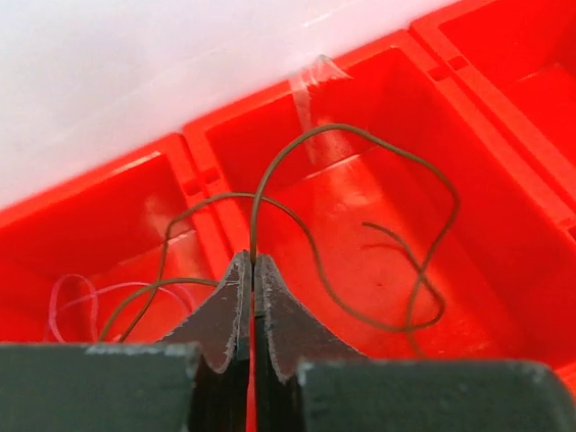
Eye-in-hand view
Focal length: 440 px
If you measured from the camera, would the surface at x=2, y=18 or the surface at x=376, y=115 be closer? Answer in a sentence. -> Of the surface at x=2, y=18 and the surface at x=376, y=115, the one in front from the camera's view is the surface at x=2, y=18.
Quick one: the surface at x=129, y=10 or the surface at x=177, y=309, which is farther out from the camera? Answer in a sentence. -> Of the surface at x=177, y=309 and the surface at x=129, y=10, the one farther from the camera is the surface at x=177, y=309.
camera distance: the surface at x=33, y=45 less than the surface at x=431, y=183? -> yes
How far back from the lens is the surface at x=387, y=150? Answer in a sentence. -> Relative to the camera, the surface at x=387, y=150 sits at a depth of 274 mm.
